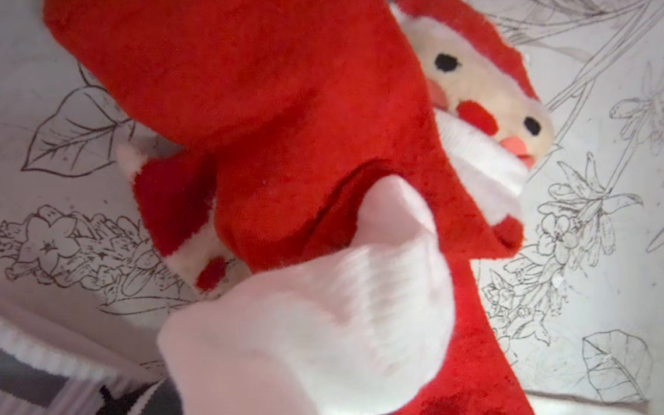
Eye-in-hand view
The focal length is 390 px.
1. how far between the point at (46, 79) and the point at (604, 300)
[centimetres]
Approx. 24.7 centimetres
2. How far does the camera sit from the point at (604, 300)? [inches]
Approx. 7.7 inches
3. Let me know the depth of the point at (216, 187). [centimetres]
Approx. 12.1 centimetres
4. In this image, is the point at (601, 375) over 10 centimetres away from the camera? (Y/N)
Y
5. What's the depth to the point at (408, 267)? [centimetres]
Approx. 10.1 centimetres
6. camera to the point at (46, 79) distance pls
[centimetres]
Approx. 12.8 centimetres
